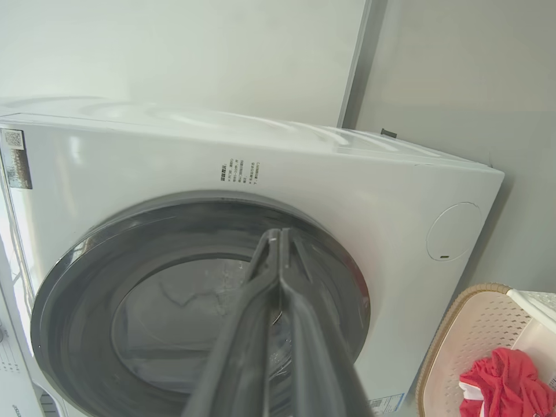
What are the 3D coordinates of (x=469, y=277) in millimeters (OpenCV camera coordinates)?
(375, 135, 530)

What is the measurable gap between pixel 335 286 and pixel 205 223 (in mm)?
210

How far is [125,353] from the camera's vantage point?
43.9 cm

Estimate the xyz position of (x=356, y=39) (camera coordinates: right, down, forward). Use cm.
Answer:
(25.4, -54.6, 95.1)

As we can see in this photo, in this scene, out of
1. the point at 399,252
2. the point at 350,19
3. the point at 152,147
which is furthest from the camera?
the point at 350,19

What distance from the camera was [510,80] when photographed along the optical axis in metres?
0.492

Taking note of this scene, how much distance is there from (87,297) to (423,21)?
96.4 cm

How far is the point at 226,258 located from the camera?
1.362ft

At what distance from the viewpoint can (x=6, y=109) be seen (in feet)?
1.199

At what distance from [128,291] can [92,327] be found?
0.075 metres

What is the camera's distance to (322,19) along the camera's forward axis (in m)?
0.907

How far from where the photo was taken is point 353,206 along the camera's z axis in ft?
1.361

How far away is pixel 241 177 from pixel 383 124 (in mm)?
714

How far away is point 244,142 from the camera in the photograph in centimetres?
36.3

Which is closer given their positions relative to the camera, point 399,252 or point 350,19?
point 399,252

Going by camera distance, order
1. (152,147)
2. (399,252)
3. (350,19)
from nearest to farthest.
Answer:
(152,147) → (399,252) → (350,19)

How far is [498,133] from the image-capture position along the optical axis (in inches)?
19.92

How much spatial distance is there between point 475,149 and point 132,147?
600 millimetres

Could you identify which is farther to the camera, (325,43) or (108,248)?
(325,43)

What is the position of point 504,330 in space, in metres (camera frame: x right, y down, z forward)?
(0.331, 0.178, 0.382)

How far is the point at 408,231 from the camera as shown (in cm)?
44.9

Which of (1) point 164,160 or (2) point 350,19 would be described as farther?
(2) point 350,19

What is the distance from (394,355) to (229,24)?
38.45 inches
